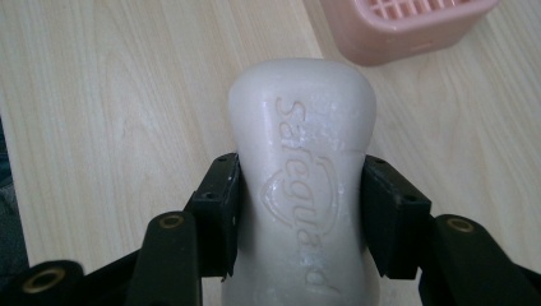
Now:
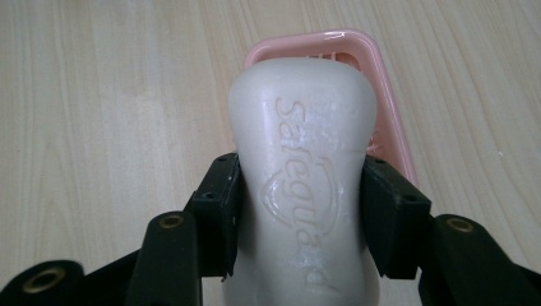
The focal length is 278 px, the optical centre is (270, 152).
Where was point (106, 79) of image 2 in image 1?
out of view
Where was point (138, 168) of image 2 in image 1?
[198, 15]
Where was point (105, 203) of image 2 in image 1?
[169, 50]
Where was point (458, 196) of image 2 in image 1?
[528, 14]
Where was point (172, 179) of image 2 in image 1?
[236, 21]
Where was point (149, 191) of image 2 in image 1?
[214, 35]
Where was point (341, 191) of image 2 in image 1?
moved
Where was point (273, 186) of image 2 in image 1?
moved
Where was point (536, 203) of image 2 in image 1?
out of view
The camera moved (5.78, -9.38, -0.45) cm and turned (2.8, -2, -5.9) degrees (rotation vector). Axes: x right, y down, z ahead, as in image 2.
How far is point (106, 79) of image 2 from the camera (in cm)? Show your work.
Match in image 1: out of view, so can't triangulate
Depth ~ 20.1 cm
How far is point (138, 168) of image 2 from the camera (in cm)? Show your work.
Match in image 1: (198, 15)
Lens distortion: small
With the camera's turn undone = (198, 15) rotated by (-2.8, 2, 5.9) degrees = (223, 26)
Shift in y = 26 - 168 = -142 px
Pixels from centre = 26 - 152 = -126 px
Depth = (focal length * move down - pixels from centre * move ahead) / shift = (278 * (-9.38) - (-126) * (-0.45)) / (-142) = (-2607.64 - 56.7) / (-142) = -2664.34 / (-142) = 18.8 cm
